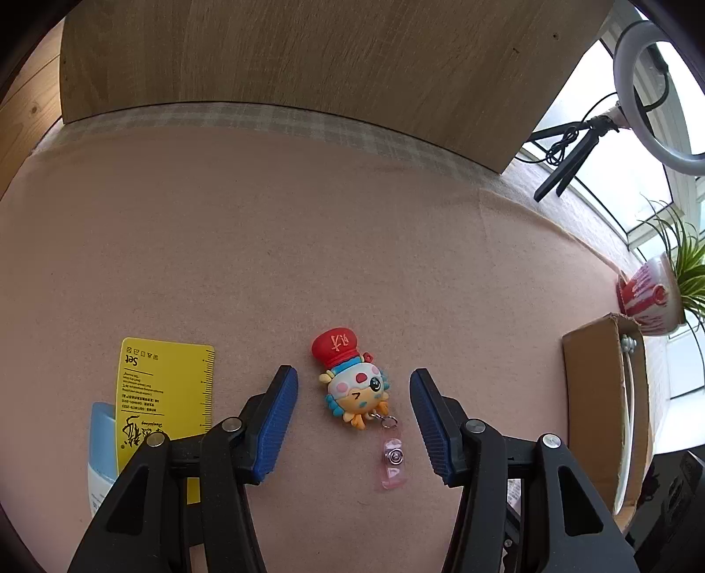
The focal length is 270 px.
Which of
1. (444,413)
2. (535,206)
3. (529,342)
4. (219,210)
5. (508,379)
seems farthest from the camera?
(535,206)

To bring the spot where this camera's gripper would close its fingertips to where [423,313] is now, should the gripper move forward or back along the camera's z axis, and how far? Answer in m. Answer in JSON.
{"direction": "forward", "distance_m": 0.031}

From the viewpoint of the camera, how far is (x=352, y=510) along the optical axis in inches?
4.21

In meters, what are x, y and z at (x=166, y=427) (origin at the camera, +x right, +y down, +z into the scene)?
(-0.072, 0.049, 0.077)

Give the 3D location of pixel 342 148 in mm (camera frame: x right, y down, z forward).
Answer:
(-9, -121, 193)

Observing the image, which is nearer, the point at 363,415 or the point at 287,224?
the point at 363,415

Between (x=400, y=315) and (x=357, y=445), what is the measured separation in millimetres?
76

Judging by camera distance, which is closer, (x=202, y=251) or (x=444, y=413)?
(x=444, y=413)

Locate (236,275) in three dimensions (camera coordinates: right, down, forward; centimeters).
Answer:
(-6.1, -1.3, 13.2)

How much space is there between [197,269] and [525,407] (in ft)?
0.776

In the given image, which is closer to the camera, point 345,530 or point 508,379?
point 345,530

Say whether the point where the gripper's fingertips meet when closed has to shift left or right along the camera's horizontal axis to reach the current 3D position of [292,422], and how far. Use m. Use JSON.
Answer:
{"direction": "left", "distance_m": 0.028}

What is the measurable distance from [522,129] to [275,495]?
0.389 metres

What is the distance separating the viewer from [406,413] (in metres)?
0.135

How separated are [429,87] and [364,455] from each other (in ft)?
0.964

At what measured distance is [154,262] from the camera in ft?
0.385

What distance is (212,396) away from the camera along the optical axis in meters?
0.107

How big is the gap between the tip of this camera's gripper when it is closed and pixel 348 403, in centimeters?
2.1

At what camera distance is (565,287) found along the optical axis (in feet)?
0.804

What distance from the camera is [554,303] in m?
0.222

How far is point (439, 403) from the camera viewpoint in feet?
0.286

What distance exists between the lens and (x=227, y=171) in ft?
0.499

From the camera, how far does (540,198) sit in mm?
301

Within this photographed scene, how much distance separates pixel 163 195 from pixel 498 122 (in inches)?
12.55

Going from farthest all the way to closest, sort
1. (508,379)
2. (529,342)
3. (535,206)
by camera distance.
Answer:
(535,206) > (529,342) > (508,379)

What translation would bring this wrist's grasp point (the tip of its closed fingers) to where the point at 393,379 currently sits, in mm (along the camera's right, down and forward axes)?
(21, 7, 9)

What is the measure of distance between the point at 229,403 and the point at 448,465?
9.5 centimetres
